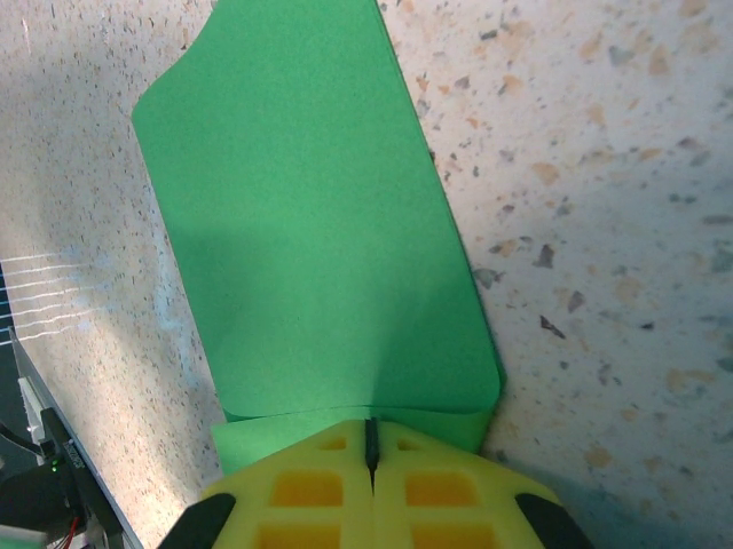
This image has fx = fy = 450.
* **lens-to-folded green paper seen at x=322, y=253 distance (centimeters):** 9.4
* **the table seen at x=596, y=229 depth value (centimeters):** 5.7
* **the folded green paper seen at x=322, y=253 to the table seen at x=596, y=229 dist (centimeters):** 5.4
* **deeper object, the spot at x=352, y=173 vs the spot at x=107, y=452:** spot at x=107, y=452
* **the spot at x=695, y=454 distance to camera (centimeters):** 5.4
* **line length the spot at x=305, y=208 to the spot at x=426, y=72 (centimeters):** 3.8
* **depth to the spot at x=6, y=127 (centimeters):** 33.0
